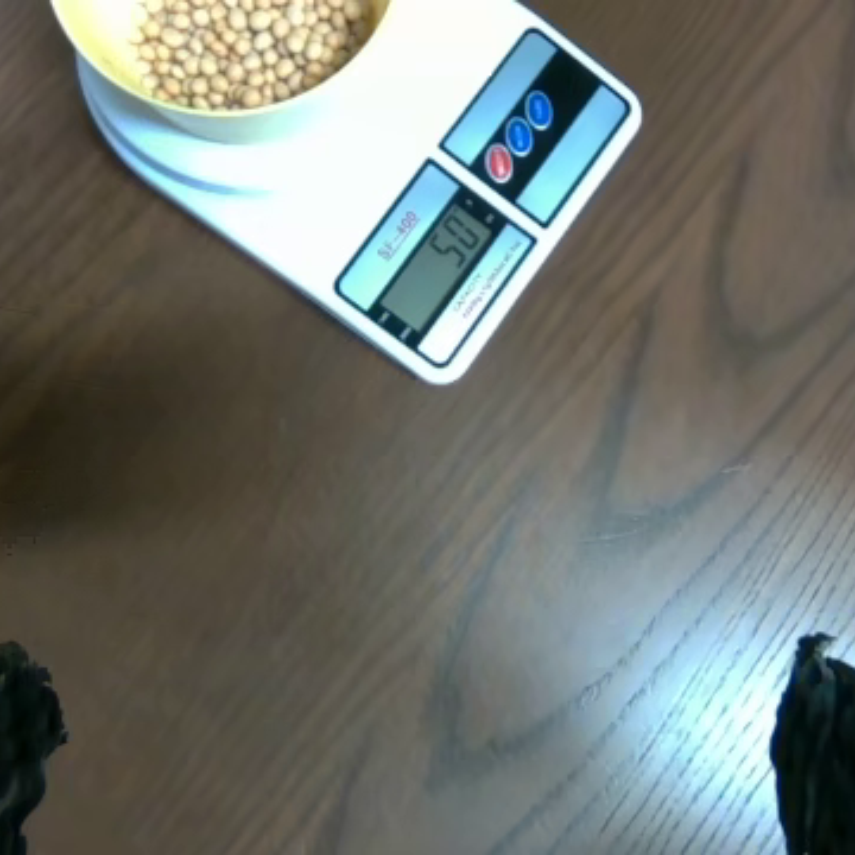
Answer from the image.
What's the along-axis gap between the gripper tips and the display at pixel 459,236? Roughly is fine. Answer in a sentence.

Moving straight along its axis, the tool tip reaches the level of the display at pixel 459,236 after 24 centimeters.

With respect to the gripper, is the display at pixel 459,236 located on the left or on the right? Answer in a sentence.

To grasp the display at pixel 459,236, the jaws have to slide right.

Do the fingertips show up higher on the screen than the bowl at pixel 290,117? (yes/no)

No.

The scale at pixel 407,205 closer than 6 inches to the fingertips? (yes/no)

no

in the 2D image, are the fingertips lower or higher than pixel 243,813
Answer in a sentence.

In the 2D image, the fingertips appear higher than pixel 243,813.

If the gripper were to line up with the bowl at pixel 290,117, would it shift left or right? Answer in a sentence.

To bring the tool in line with the bowl at pixel 290,117, nudge it left.

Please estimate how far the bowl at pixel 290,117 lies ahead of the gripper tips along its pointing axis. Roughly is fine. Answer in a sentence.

The bowl at pixel 290,117 lies ahead of the gripper tips, along the gripper axis, by 21 centimeters.

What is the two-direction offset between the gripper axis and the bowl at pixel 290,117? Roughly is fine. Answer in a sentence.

The in-plane displacement from the gripper axis to the bowl at pixel 290,117 amounts to 4 centimeters left and 5 centimeters up.

